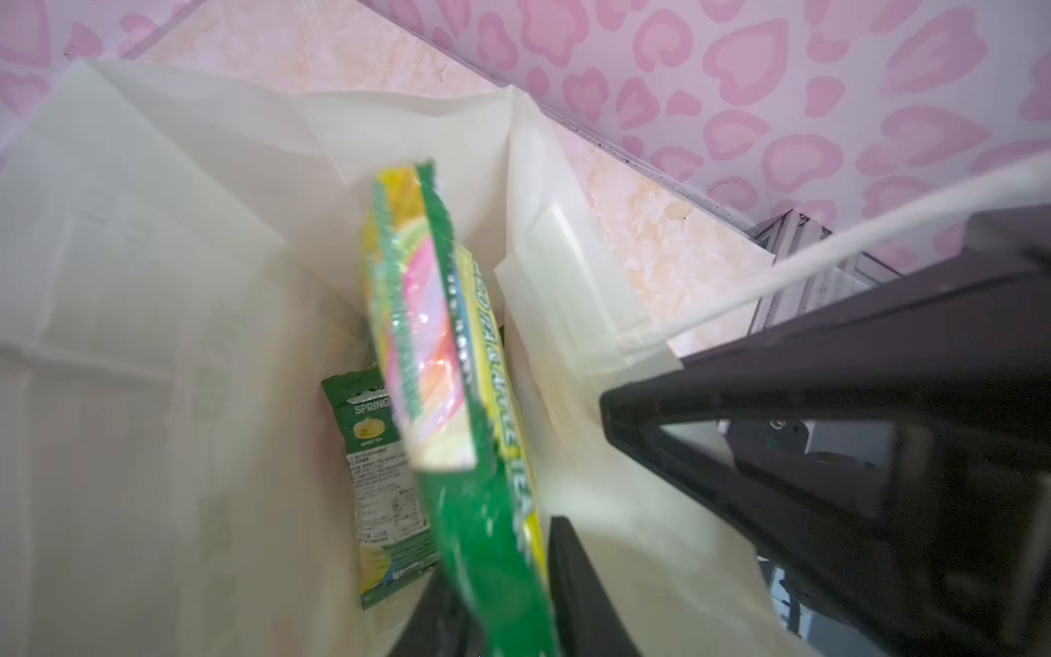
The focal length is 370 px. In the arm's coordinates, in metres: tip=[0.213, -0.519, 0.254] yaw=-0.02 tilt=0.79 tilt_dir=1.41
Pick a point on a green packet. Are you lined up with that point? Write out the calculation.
Green packet: pixel (396, 541)
Going straight down, the gripper lands at: (514, 535)
Error right in the picture ≈ -0.052 m
Error up in the picture ≈ -0.028 m
Picture right, in the arm's axes = (cos(yaw), sin(yaw)) = (cos(-0.02), sin(-0.02)) = (1.000, -0.020)
Picture up, in the arm's axes = (-sin(yaw), cos(yaw)) = (0.020, 1.000)
Move = error right × picture right + error up × picture up = -0.052 × (1.000, -0.020) + (-0.028) × (0.020, 1.000) = (-0.053, -0.027) m
Target = tip + move = (0.213, -0.519) + (-0.053, -0.027) = (0.160, -0.546) m
Distance to move = √((-0.053)² + (-0.027)²) = 0.059 m
Lined up (within 0.02 m)? 0.059 ≥ 0.02, so no
